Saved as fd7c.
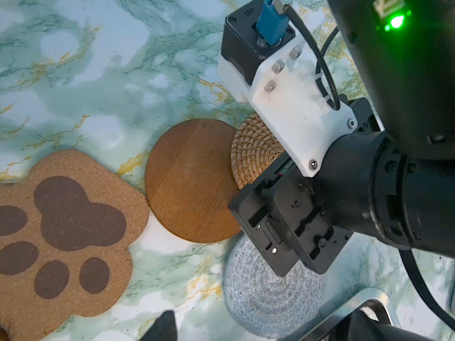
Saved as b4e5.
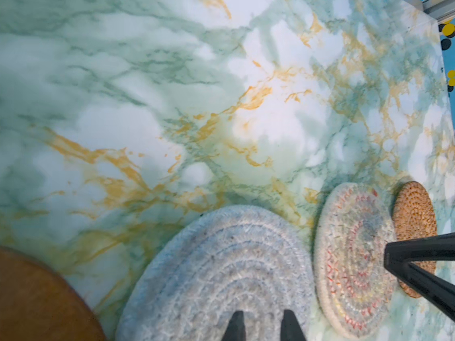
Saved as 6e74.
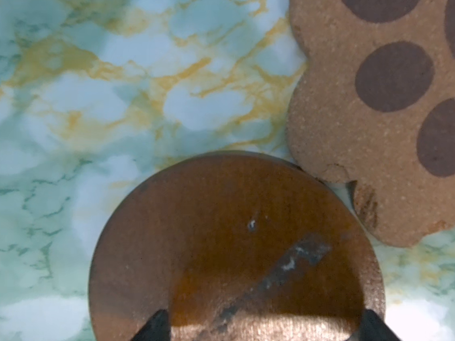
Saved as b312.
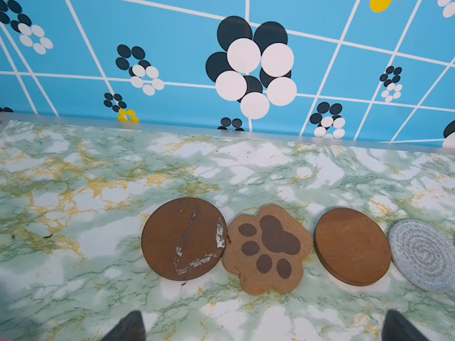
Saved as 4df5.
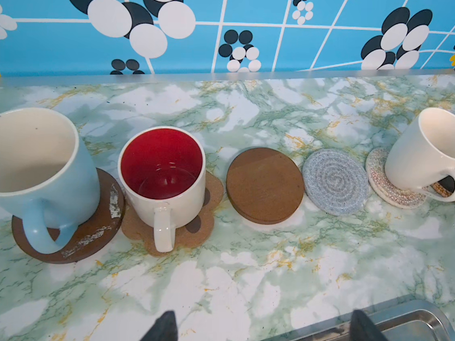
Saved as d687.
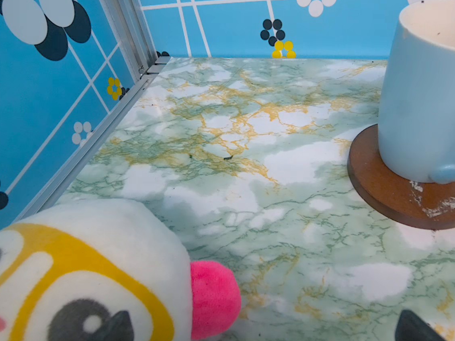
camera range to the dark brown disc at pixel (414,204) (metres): 0.194
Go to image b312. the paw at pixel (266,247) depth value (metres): 0.369
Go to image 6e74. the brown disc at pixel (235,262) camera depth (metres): 0.095
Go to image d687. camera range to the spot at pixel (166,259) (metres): 0.145
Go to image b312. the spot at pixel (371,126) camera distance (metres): 0.537
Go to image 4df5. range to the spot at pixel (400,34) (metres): 0.521
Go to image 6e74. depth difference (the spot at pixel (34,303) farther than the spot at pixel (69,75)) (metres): 0.024
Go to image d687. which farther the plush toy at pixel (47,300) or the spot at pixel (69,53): spot at pixel (69,53)
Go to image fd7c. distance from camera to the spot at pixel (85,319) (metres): 0.221
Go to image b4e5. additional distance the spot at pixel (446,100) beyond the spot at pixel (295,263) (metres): 0.232
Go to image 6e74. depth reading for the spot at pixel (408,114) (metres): 0.085
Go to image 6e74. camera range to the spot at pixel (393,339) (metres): 0.073
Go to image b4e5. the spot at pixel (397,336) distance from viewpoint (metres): 0.224
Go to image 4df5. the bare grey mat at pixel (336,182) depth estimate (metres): 0.389
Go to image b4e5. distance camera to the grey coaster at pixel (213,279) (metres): 0.119
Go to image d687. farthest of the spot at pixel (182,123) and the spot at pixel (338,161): spot at pixel (182,123)
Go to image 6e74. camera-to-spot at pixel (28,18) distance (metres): 0.104
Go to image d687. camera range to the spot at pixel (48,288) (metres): 0.116
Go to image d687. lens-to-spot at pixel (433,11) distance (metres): 0.180
